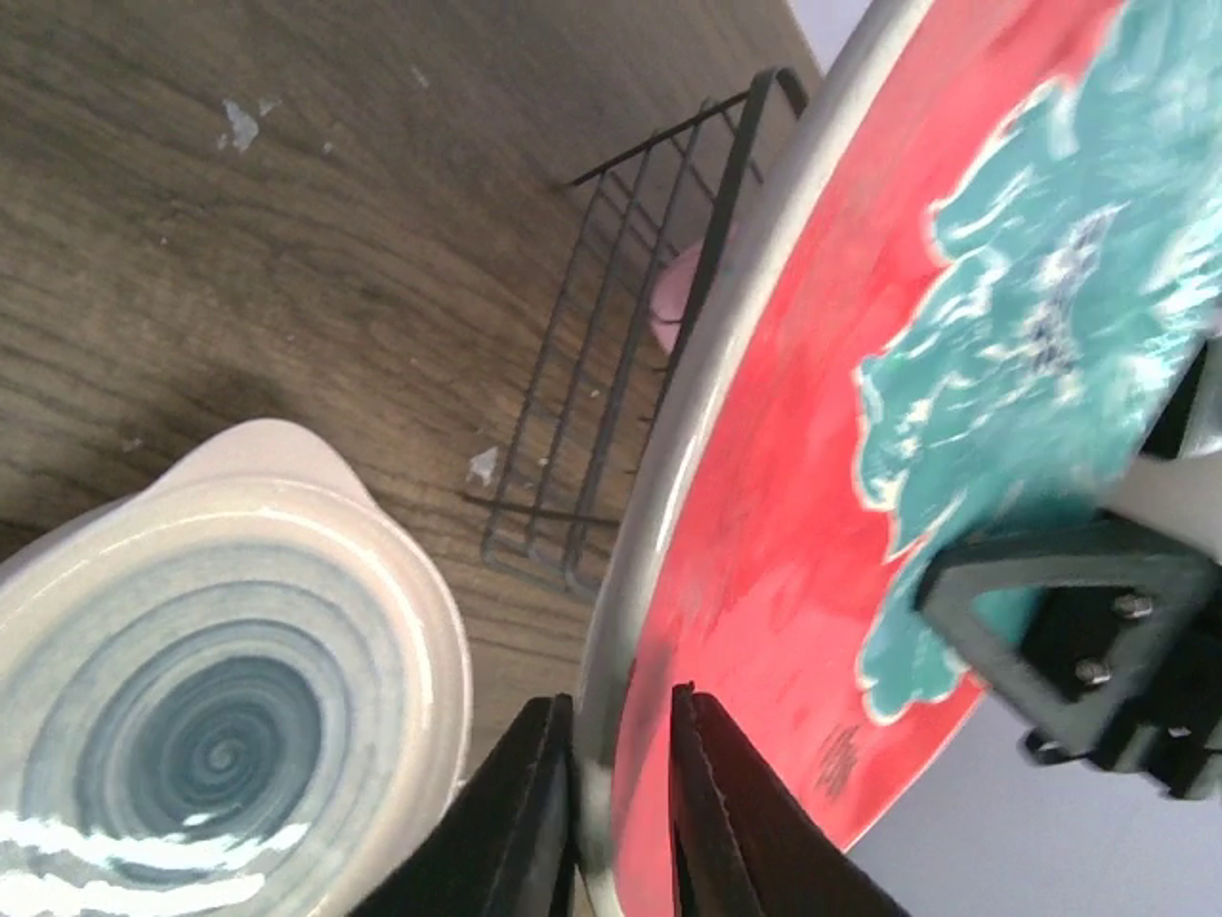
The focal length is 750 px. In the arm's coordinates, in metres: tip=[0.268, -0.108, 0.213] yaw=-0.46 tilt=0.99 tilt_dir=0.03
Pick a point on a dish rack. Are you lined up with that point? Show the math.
Dish rack: at (548, 501)
Spot straight below the gripper: (82, 585)
Gap right in the picture ~ 0.209 m
Gap up in the picture ~ 0.010 m
Picture right, in the arm's axes = (cos(yaw), sin(yaw)) = (cos(-0.46), sin(-0.46)) = (0.896, -0.444)
Picture up, in the arm's axes = (-sin(yaw), cos(yaw)) = (0.444, 0.896)
Move = gap right * picture right + gap up * picture up = 0.209 * (0.896, -0.444) + 0.010 * (0.444, 0.896) = (0.192, -0.084) m
New position = tip + move = (0.268, -0.108) + (0.192, -0.084) = (0.460, -0.192) m
Distance to move = sqrt(0.192**2 + (-0.084)**2) = 0.210 m
Lined up (within 0.02 m)? 0.210 >= 0.02, so no
